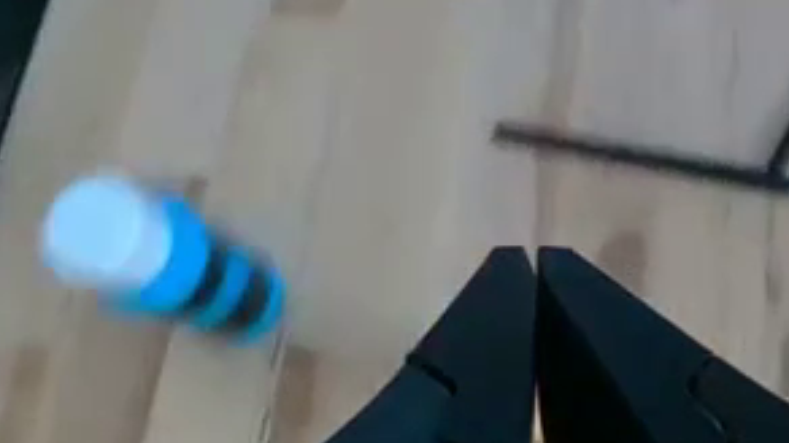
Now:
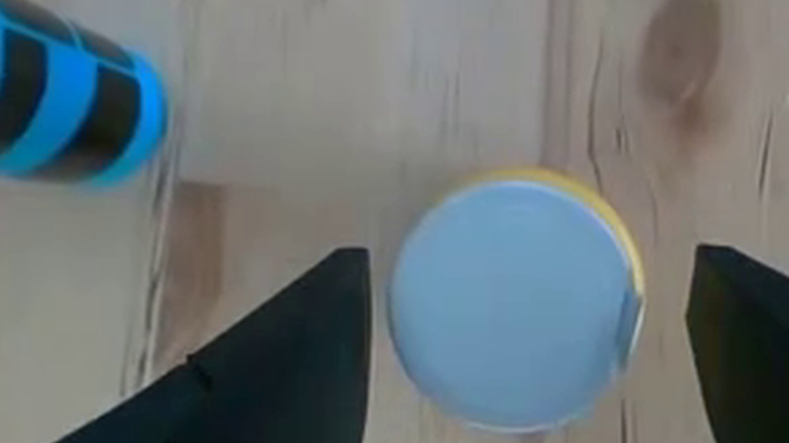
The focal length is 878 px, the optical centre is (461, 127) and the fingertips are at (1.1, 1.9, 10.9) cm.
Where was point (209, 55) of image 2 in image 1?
[314, 264]
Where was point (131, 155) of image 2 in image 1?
[260, 324]
